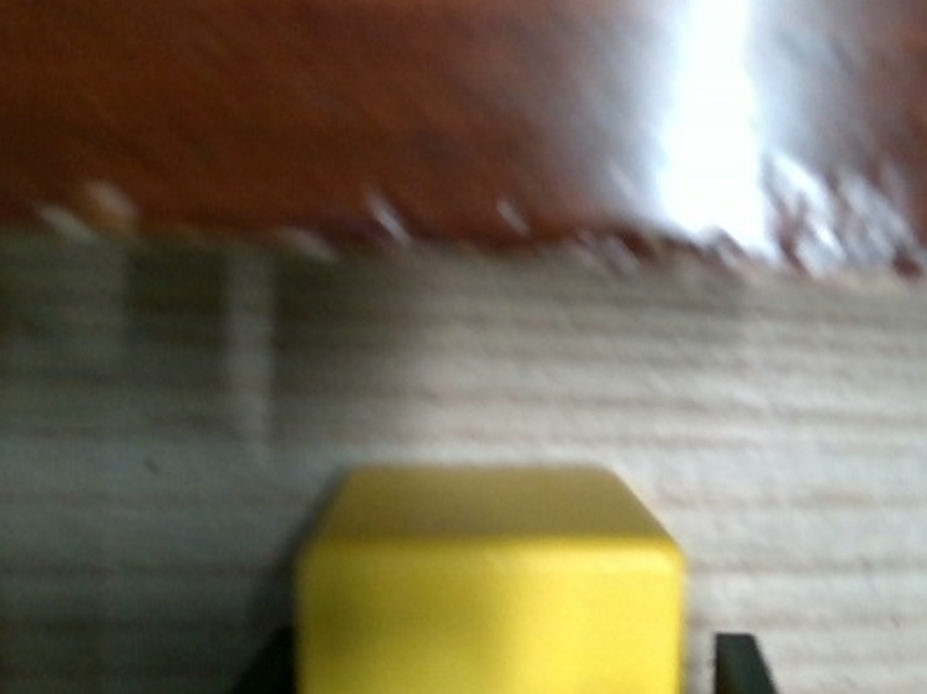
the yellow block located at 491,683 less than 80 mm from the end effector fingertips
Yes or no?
Yes
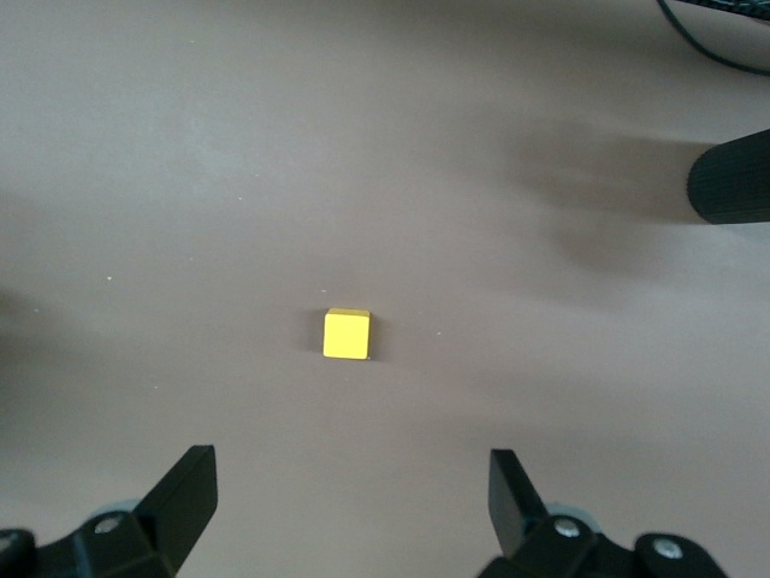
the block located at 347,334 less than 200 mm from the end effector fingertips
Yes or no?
No
